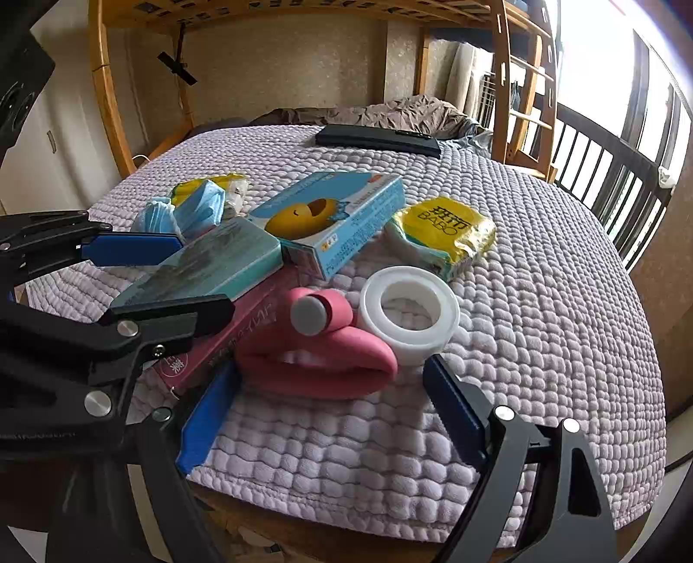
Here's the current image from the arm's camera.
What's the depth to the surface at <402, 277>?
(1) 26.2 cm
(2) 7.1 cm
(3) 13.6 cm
(3) 13.6 cm
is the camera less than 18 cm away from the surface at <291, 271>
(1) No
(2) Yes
(2) Yes
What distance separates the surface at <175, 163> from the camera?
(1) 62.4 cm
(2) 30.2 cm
(2) 30.2 cm
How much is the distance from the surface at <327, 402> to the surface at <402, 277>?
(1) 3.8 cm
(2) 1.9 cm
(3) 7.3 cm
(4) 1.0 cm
(3) 7.3 cm
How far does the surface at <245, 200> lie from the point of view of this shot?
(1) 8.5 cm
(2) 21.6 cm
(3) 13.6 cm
(2) 21.6 cm
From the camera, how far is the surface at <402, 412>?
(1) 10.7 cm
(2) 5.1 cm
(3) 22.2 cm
(1) 10.7 cm
